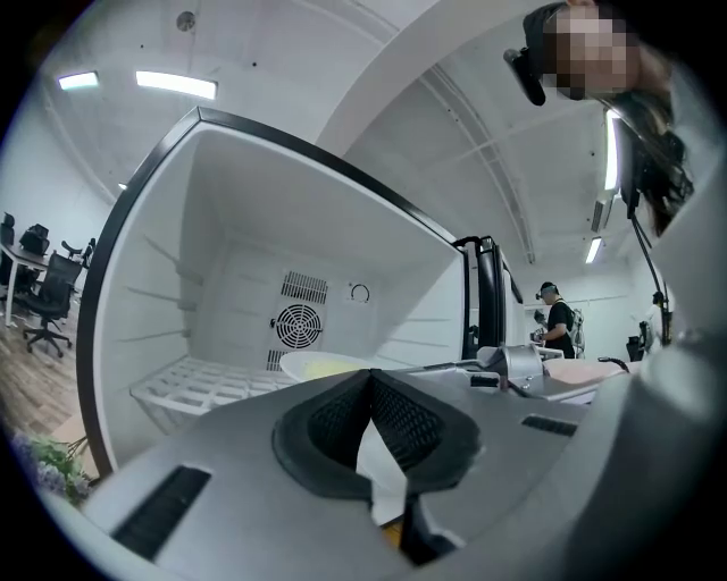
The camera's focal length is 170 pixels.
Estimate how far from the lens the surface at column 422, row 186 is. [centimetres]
Close to 242.0 centimetres.
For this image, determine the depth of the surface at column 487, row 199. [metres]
2.279 metres.
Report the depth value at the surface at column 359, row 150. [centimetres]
200.5 centimetres or so.
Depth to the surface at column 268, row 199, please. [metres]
The camera is 0.169 metres from the surface at column 268, row 199.
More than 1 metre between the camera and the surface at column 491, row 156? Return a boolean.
True
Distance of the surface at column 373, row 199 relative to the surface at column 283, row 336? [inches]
roughly 10.2 inches
